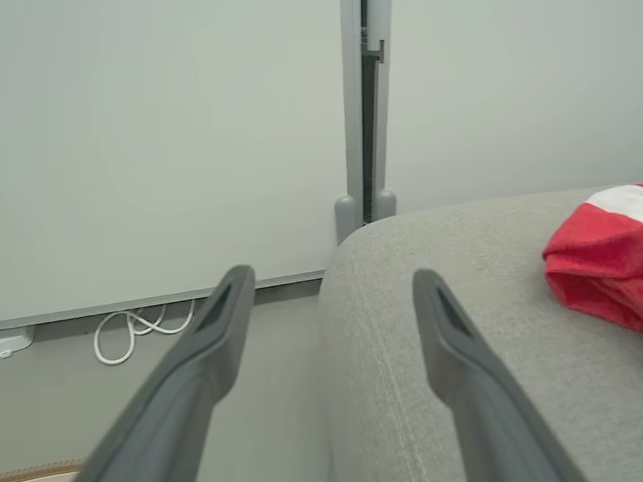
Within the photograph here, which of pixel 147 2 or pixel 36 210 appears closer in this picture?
pixel 147 2

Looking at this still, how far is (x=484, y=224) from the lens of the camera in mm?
411

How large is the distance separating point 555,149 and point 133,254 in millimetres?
825

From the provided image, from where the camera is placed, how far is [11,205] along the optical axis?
665 millimetres

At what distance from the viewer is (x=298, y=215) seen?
76.4cm

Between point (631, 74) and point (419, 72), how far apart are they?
1.342 ft

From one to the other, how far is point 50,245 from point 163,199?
214 mm

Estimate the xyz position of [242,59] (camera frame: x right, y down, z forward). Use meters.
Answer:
(-0.118, -0.270, 0.615)

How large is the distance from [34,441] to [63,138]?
0.480 metres

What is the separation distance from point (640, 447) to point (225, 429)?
570 millimetres

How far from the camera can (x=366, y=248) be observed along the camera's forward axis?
42.4 centimetres

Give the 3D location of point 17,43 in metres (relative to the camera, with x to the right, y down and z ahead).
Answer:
(-0.412, -0.269, 0.557)

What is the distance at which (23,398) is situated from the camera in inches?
27.76

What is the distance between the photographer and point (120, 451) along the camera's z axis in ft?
0.201

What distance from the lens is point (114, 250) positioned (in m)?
0.736

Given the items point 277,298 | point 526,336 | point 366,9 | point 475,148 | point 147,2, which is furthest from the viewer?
point 277,298

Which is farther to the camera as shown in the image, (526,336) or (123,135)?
(123,135)

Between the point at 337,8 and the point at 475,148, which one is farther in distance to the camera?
the point at 475,148

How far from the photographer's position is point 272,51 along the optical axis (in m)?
0.617

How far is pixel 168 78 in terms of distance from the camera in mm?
613

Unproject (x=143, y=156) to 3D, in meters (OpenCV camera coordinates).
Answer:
(-0.286, -0.135, 0.662)

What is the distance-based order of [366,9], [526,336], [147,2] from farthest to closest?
[366,9] → [147,2] → [526,336]

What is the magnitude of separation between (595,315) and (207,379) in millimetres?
292
